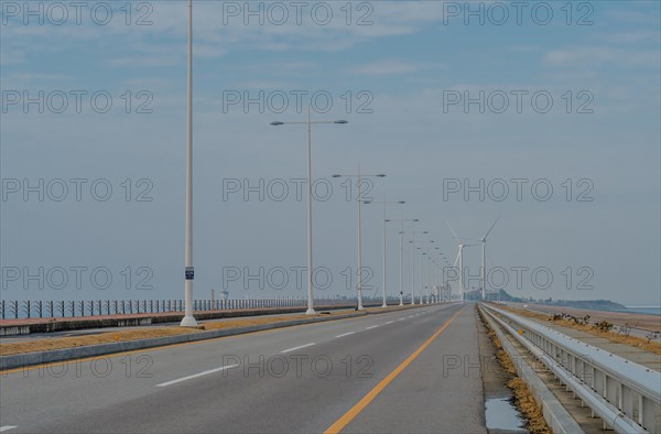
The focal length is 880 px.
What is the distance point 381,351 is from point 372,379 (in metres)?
7.00

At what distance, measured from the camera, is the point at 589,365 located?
1012 centimetres

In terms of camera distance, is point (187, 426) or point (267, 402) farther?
point (267, 402)

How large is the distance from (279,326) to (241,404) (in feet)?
88.2

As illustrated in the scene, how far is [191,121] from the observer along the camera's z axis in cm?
3319

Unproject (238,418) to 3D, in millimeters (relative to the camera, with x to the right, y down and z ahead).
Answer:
(-1119, 2446, 10750)

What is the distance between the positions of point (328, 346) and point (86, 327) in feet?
60.6

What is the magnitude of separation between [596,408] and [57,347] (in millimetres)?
14494

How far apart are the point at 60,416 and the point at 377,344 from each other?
15.8 meters

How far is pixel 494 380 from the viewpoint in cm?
1562

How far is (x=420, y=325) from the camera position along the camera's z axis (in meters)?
41.6

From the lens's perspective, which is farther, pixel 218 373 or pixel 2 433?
pixel 218 373

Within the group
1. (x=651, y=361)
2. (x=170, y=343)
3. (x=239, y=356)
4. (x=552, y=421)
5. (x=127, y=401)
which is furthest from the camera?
(x=170, y=343)

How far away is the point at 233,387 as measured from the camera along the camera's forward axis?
13984mm

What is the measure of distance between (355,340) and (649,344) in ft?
28.6

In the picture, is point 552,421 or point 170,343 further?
point 170,343

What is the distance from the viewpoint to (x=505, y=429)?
10125 mm

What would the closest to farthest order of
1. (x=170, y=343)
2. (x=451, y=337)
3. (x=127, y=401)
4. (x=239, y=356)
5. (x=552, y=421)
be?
(x=552, y=421) < (x=127, y=401) < (x=239, y=356) < (x=170, y=343) < (x=451, y=337)

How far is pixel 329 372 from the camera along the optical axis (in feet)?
54.3

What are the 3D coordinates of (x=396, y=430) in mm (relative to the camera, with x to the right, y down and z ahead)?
(738, 2402, 9953)

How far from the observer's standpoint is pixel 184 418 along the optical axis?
10695 millimetres

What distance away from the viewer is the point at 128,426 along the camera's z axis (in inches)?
393

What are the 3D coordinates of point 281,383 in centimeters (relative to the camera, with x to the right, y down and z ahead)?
(-81, 275, 1454)
